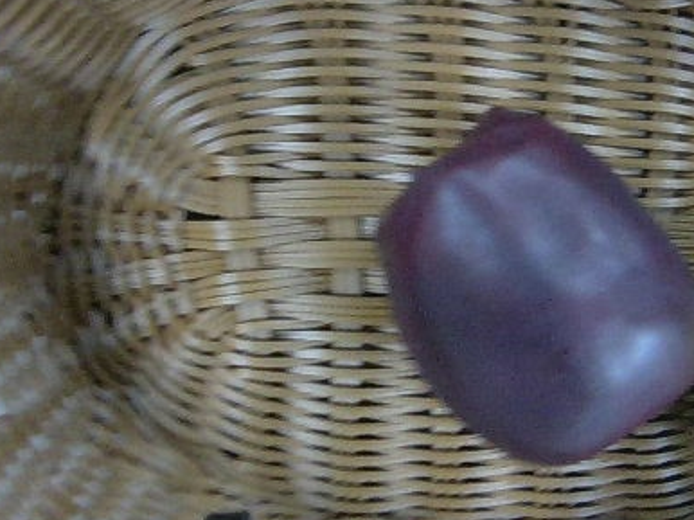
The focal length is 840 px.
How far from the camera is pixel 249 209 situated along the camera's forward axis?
0.834 ft

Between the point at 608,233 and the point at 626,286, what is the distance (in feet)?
0.04

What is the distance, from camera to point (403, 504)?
10.66 inches

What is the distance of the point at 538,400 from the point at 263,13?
0.14 m

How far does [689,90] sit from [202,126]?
0.15 metres

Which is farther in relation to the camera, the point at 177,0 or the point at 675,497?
the point at 675,497

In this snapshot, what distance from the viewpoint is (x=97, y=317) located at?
26.0 cm

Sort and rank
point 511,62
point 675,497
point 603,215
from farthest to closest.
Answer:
point 675,497 > point 511,62 > point 603,215

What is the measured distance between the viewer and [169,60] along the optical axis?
24.6 cm

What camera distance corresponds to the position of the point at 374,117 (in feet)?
0.83

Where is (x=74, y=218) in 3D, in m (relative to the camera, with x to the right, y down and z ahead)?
(-0.079, -0.012, 0.254)

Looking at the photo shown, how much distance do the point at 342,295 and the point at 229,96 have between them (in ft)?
0.22

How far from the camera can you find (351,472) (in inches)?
10.57

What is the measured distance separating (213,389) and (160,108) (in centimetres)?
8.5

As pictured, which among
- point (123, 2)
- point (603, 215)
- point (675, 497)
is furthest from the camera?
point (675, 497)

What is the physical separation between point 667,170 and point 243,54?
0.445ft

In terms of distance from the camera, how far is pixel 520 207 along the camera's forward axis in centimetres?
19.3

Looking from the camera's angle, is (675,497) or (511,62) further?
(675,497)

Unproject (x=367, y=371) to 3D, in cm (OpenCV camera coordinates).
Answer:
(0.7, 3.5, 26.3)

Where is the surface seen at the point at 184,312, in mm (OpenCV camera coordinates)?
(-48, 15, 258)

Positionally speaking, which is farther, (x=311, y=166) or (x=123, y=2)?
(x=311, y=166)

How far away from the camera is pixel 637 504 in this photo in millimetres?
272

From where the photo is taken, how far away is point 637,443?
0.882 feet
